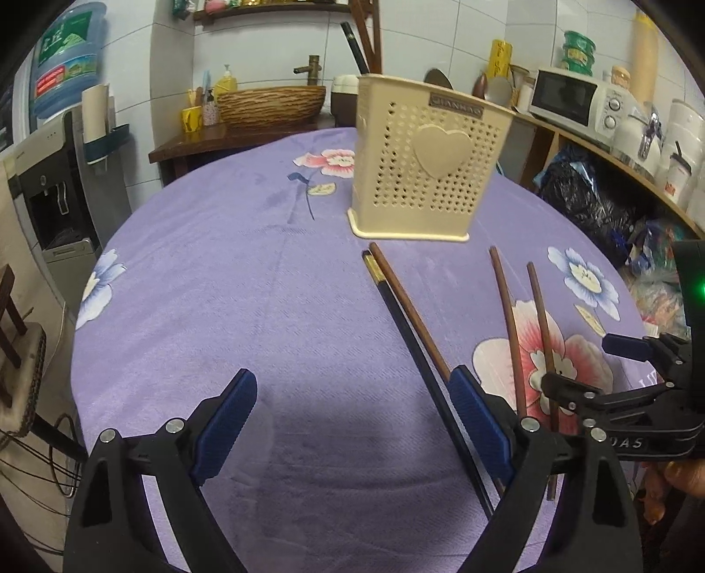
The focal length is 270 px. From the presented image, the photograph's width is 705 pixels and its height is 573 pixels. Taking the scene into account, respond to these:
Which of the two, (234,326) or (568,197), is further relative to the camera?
(568,197)

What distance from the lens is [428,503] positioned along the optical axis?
10.2 cm

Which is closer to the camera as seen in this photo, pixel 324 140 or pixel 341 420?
pixel 341 420

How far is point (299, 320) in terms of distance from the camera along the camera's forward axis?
17.8 centimetres

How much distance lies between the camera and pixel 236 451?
0.113 m

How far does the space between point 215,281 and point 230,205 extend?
0.442 feet

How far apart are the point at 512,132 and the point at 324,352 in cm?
137.3

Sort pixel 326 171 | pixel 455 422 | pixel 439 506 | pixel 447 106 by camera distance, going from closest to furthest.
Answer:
1. pixel 439 506
2. pixel 455 422
3. pixel 447 106
4. pixel 326 171

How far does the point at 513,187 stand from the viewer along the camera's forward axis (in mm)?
467

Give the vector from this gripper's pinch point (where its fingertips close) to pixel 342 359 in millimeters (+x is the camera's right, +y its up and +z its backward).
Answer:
(-7, -4, -30)

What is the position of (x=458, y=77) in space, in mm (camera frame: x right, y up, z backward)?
(510, 1060, -919)

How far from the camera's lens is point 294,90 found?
1.996 feet

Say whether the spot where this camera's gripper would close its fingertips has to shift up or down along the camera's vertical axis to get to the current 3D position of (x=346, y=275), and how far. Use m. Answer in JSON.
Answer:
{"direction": "up", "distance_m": 0.051}

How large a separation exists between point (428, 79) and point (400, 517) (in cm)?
33.5

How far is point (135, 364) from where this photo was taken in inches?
5.25

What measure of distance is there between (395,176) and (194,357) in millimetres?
208

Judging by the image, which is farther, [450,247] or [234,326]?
[450,247]

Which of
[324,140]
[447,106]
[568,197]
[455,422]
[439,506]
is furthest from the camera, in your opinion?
[568,197]

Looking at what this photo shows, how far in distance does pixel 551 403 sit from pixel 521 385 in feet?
0.110

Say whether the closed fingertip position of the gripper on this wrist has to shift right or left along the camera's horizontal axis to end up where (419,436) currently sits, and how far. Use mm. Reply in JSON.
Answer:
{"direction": "right", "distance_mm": 36}

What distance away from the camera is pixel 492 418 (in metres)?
0.073

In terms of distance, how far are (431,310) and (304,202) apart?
0.194 m

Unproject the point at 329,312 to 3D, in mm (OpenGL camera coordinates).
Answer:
(-17, -11, -186)

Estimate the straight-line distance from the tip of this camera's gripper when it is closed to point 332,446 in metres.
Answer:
0.044

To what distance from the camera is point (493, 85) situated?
19.1cm

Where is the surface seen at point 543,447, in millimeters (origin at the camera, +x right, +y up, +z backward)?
(55, -44, -55)

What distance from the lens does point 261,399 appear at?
0.136 m
